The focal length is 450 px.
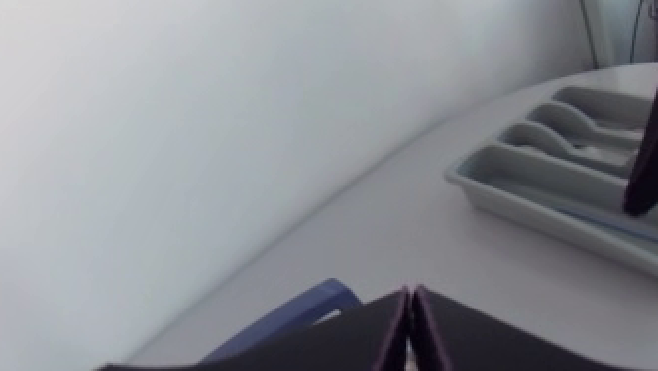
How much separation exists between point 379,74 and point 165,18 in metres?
0.398

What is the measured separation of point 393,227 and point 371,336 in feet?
1.868

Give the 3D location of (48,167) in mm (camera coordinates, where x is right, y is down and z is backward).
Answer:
(-414, -26, -565)

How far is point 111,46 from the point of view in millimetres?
581

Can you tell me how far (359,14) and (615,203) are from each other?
0.542m

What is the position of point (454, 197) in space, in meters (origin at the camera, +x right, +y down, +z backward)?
(0.179, 0.017, -0.625)

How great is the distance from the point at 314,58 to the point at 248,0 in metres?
0.150

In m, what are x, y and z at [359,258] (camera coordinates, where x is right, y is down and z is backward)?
(0.040, 0.099, -0.603)

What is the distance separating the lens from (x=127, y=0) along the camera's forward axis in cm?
57.7

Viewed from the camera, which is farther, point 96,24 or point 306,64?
point 306,64

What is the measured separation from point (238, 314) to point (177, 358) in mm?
116

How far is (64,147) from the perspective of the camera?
573mm

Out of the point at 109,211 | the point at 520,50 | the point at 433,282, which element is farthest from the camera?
the point at 520,50

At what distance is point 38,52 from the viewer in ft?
1.728

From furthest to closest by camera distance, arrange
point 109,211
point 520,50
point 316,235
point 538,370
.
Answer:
1. point 520,50
2. point 316,235
3. point 109,211
4. point 538,370

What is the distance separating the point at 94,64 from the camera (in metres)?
0.573

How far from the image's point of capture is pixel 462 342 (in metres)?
0.063

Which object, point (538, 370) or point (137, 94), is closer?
point (538, 370)

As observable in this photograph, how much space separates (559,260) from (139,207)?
58.0 cm

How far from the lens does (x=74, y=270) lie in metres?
0.604

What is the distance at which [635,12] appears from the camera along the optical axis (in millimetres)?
1128

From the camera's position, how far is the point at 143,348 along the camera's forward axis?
2.160 feet

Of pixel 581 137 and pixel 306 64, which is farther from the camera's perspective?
pixel 306 64
